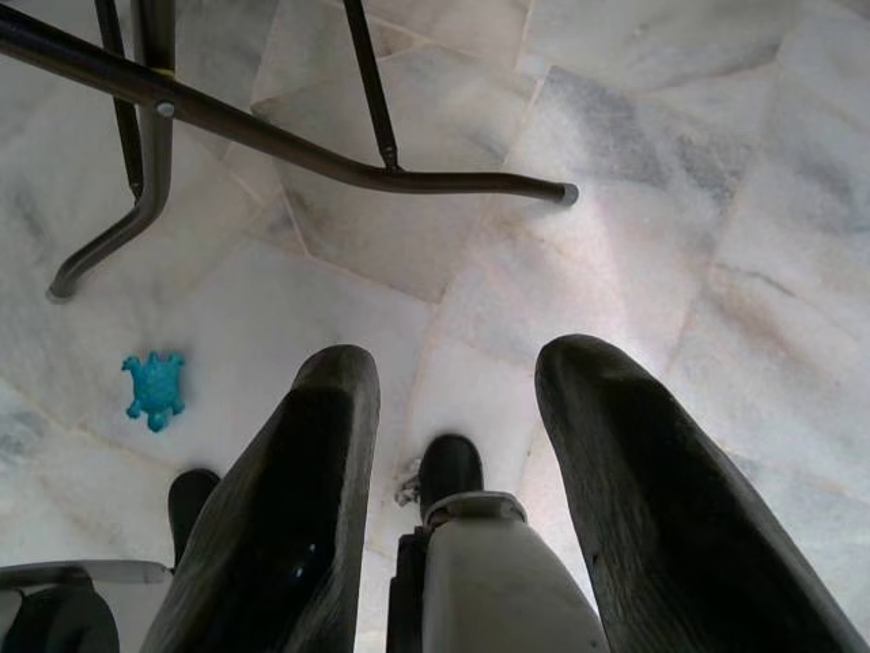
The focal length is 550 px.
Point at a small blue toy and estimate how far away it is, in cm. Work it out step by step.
Position in the image: (154, 388)
Edges: (152, 351), (152, 430)
Apparent span = 430 - 351 = 79 px
Real span ~ 9.2 cm
Depth = focal length * real span / apparent span = 550 * 9.2 / 79 = 64.1 cm
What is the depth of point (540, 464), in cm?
63.8
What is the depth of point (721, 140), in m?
0.676
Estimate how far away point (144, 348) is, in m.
0.662
